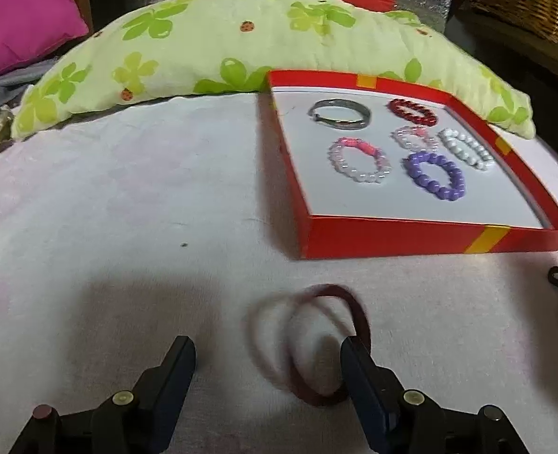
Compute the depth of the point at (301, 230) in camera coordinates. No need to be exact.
16 centimeters.
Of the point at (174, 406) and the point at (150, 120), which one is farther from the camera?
The point at (150, 120).
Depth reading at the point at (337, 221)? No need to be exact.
14 centimeters.
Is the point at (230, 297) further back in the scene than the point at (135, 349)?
Yes.
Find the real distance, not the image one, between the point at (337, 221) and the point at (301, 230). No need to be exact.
3 centimeters.
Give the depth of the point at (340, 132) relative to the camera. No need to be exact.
26 centimeters.
